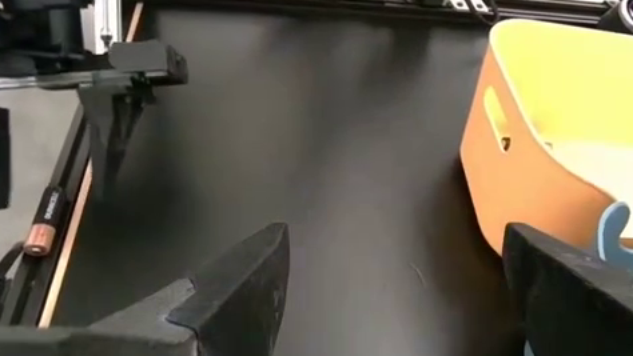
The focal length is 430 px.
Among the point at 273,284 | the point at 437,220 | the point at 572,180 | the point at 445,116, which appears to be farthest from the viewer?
the point at 445,116

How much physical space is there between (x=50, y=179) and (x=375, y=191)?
0.249m

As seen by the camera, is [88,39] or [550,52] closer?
[550,52]

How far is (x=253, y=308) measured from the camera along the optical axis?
3.18 inches

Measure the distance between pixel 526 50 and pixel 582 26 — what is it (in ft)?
1.128

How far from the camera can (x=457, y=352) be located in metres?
0.278

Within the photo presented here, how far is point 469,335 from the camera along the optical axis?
0.940ft

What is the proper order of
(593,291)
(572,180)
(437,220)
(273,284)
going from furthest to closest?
(437,220), (572,180), (273,284), (593,291)

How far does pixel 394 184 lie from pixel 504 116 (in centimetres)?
11.3

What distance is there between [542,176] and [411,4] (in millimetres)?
397

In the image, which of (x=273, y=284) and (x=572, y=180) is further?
(x=572, y=180)

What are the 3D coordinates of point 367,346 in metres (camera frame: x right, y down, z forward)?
(0.033, 0.107, 0.276)

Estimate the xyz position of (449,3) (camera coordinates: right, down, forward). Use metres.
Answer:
(0.183, -0.240, 0.577)

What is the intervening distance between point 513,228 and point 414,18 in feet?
1.744

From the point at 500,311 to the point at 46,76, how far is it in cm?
34.3

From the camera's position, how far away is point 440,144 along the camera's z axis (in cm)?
41.0

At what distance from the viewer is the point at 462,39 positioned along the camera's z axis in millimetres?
553

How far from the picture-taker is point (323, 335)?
279 millimetres

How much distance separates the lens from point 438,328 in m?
0.288

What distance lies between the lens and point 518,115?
25.9 cm

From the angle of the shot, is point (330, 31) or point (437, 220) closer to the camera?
point (437, 220)

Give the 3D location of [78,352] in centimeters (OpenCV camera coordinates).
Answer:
(-2.0, 1.5, 3.9)

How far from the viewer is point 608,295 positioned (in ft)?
0.211
